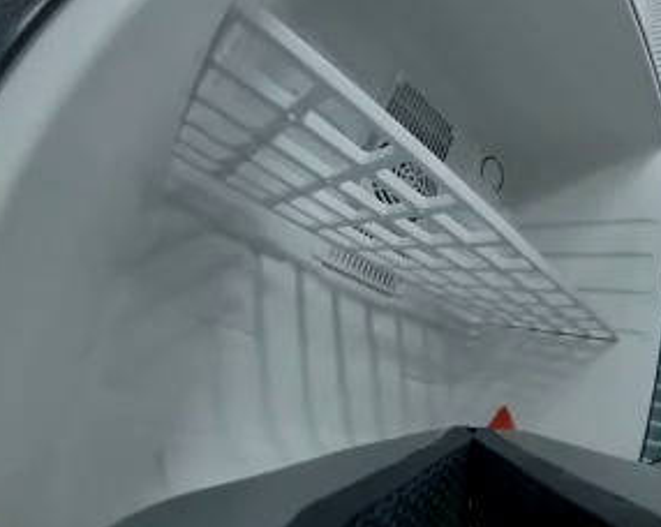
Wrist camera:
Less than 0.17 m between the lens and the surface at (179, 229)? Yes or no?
No.

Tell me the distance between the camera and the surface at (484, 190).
0.38 m.

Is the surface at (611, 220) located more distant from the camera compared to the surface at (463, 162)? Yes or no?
No.

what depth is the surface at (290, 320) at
0.28 m.

